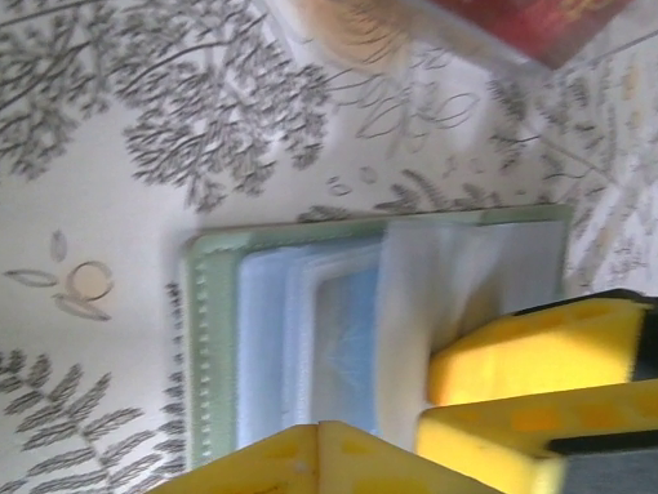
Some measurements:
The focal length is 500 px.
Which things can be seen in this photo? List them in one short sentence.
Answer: There are yellow and black gripper parts, a green-edged item with stitching and a bluish inside, a blurry red object, and a surface printed with plants.
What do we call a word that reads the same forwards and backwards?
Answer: It is called a palindrome.
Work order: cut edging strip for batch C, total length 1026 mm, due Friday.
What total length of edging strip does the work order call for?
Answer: 1026 mm
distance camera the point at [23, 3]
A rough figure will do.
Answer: 77 millimetres
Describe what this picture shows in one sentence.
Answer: Yellow gripper fingers reach over a stitched, wallet-like item lying on a pale surface decorated with leaf and branch drawings.
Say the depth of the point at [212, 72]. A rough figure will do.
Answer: 99 millimetres
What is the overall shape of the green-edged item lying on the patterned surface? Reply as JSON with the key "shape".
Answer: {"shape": "rectangular"}
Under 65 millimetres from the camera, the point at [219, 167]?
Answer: no
